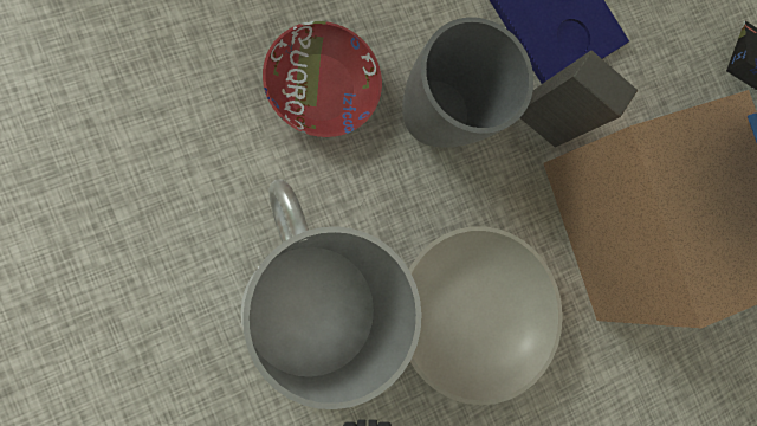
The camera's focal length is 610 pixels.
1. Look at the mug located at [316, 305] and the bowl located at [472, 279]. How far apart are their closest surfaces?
0.3 inches.
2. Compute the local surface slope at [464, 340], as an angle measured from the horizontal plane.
0 degrees.
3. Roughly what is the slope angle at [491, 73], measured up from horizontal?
83 degrees.
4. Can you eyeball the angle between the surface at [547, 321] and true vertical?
32 degrees.
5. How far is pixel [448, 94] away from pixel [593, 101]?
4.1 inches.
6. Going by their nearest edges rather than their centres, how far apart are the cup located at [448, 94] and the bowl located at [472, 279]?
2.2 inches.
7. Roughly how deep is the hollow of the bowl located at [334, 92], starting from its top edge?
0.7 inches.
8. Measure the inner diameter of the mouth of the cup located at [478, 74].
2.6 inches.
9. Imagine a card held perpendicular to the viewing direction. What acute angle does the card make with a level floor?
15 degrees.
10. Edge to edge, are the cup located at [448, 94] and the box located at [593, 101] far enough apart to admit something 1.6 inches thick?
No.
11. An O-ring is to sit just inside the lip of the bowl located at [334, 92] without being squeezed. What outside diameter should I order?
3.0 inches.
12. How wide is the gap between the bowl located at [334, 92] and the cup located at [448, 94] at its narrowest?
0.6 inches.
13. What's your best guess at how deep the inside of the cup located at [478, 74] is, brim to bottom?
3.0 inches.
